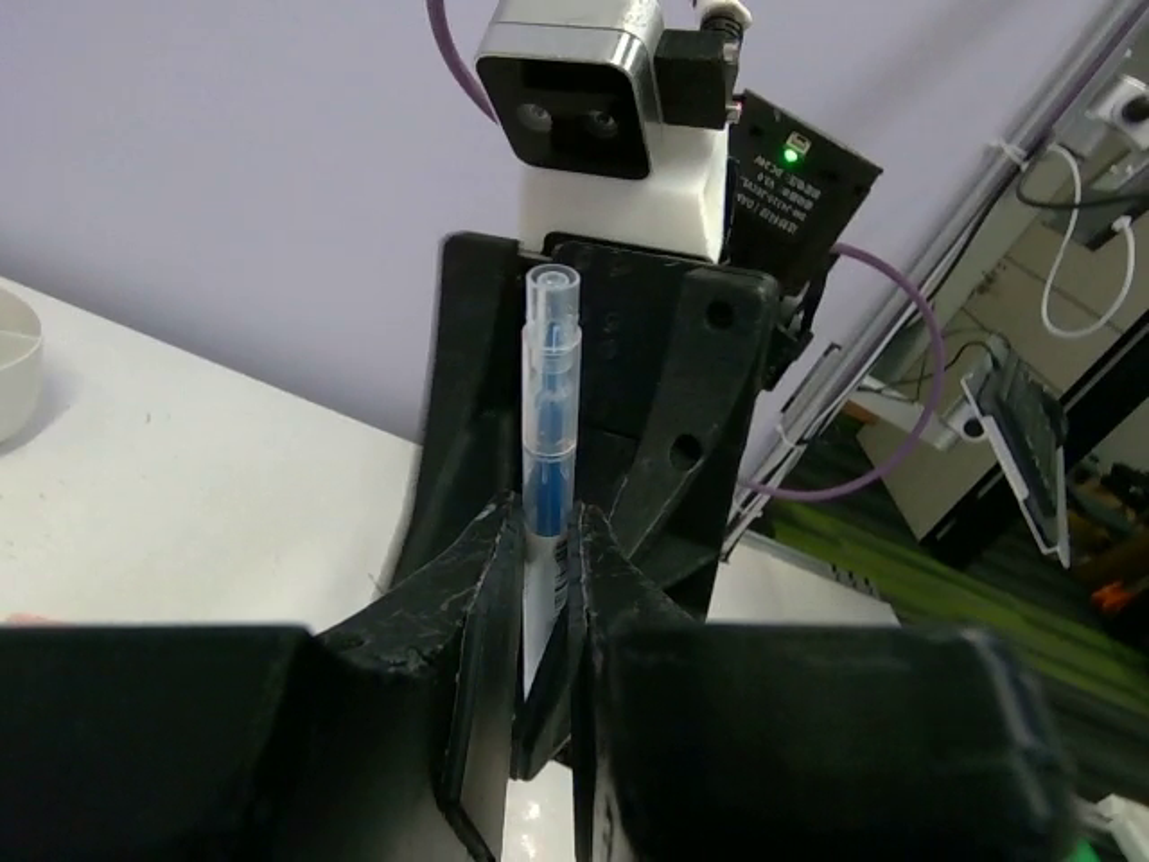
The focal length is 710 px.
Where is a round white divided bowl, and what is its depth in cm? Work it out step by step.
Pixel: (22, 340)
Edge pixels: (21, 300), (21, 428)
Span in the image = 428 − 300 = 128 px
Actual span ≈ 10.3 cm
Depth = focal length × actual span ÷ span in the image = 710 × 10.3 ÷ 128 = 57.1 cm
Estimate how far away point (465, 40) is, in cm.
62.8
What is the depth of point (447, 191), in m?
0.705
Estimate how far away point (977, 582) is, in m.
3.307
